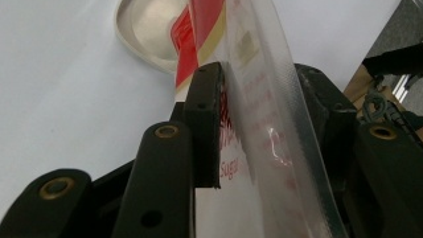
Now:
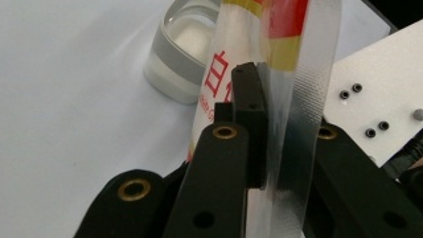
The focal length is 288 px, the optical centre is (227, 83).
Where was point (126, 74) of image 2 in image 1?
[97, 37]
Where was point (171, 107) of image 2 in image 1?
[147, 72]
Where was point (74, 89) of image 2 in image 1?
[42, 56]
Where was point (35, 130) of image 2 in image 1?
[8, 100]
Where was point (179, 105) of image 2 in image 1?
[155, 70]
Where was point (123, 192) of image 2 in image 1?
on the gripper
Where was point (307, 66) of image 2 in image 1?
moved
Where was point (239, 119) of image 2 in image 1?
on the gripper
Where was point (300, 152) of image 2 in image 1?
on the gripper
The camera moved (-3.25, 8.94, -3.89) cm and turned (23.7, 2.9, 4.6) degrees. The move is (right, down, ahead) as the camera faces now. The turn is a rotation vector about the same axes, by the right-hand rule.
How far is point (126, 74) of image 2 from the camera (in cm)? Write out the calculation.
In image 1: (97, 37)
Lens distortion: small
Without the rotation = (97, 37) rotated by (-23.7, -2.9, -4.6) degrees = (76, 170)
Shift in y = 170 - 74 = 96 px
Pixels from centre = 170 - 83 = 87 px
Depth = (focal length * move down - pixels from centre * move ahead) / shift = (288 * 8.94 - 87 * (-3.89)) / 96 = (2574.72 - (-338.43)) / 96 = 2913.15 / 96 = 30.3 cm
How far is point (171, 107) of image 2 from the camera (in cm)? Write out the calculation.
In image 1: (147, 72)
Lens distortion: small
Without the rotation = (147, 72) rotated by (-23.7, -2.9, -4.6) degrees = (128, 205)
Shift in y = 205 - 107 = 98 px
Pixels from centre = 205 - 83 = 122 px
Depth = (focal length * move down - pixels from centre * move ahead) / shift = (288 * 8.94 - 122 * (-3.89)) / 98 = (2574.72 - (-474.58)) / 98 = 3049.3 / 98 = 31.1 cm
